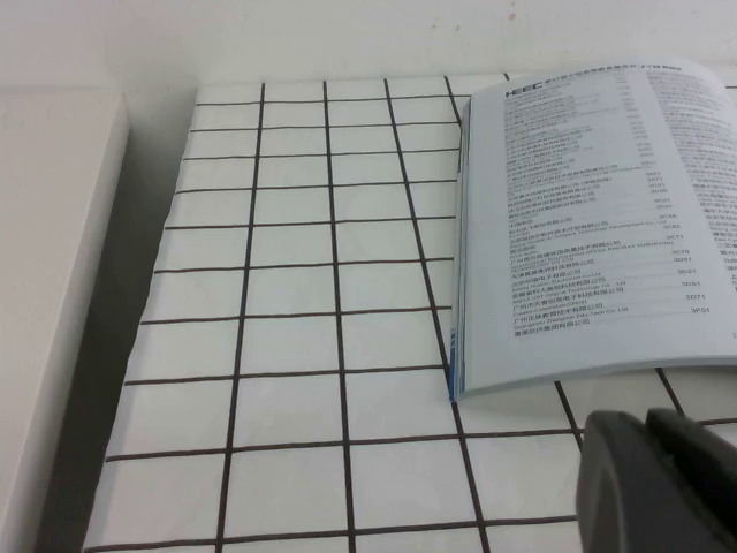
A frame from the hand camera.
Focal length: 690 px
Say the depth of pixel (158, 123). 0.565 m
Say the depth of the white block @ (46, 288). 0.383 m
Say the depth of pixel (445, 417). 0.316 m
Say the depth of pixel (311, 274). 0.390 m
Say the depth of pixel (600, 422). 0.106 m
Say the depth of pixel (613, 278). 0.324 m
